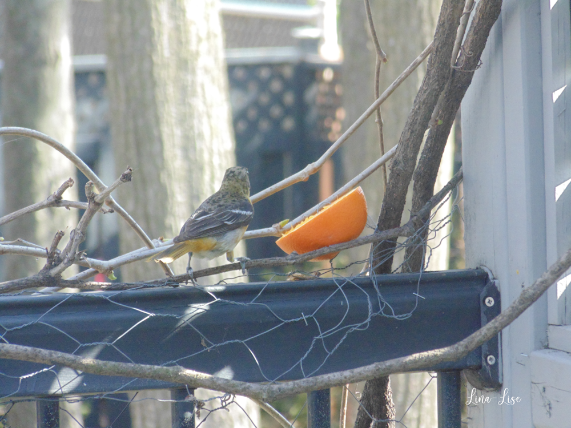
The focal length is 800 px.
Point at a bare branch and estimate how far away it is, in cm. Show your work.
Pixel: (344, 136)
Edges: (253, 203), (431, 51)
Size in pixels = √((431 - 253)² + (203 - 51)²) = 234 px
Real size ≈ 18.2 cm
Depth = focal length · real size / size in pixels = 800 · 18.2 / 234 = 62.2 cm
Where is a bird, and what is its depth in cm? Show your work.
Pixel: (214, 223)
Edges: (169, 262), (249, 179)
Size in pixels = √((249 - 169)² + (262 - 179)²) = 115 px
Real size ≈ 11.2 cm
Depth = focal length · real size / size in pixels = 800 · 11.2 / 115 = 77.9 cm
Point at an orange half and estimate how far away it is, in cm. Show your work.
Pixel: (328, 226)
Edges: (284, 250), (366, 204)
Size in pixels = √((366 - 284)² + (250 - 204)²) = 94 px
Real size ≈ 7.0 cm
Depth = focal length · real size / size in pixels = 800 · 7.0 / 94 = 59.6 cm
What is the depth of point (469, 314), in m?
0.517
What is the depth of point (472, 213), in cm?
55.2
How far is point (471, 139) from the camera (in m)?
0.555
